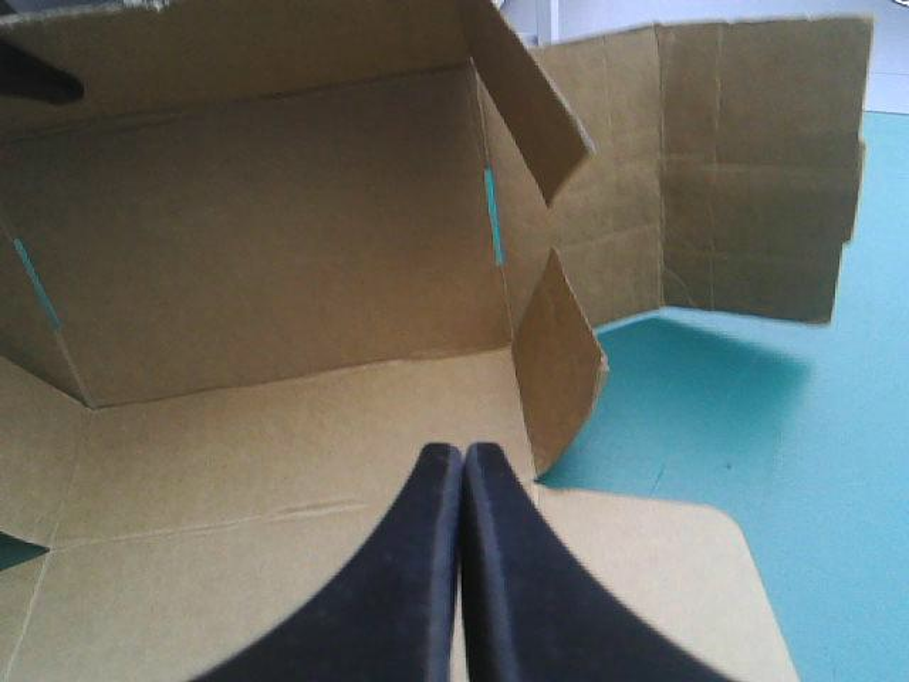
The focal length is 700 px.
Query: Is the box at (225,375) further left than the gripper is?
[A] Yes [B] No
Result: A
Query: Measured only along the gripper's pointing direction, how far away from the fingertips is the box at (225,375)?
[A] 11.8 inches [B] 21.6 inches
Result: A
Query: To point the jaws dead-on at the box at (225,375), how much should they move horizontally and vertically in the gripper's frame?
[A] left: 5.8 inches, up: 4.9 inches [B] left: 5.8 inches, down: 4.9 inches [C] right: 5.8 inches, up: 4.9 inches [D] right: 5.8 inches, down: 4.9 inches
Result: B
